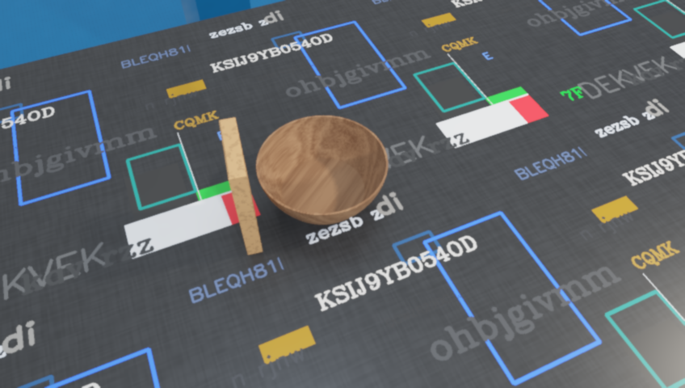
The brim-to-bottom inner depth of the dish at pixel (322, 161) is 2.9 cm.
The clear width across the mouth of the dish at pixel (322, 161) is 8.4 cm.
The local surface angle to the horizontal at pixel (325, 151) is 57 degrees.
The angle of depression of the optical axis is 52 degrees.
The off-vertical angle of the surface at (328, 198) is 90 degrees.
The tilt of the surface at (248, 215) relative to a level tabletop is 90 degrees.
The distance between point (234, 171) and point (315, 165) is 10.9 cm.
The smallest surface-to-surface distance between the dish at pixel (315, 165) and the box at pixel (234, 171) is 0.6 cm.
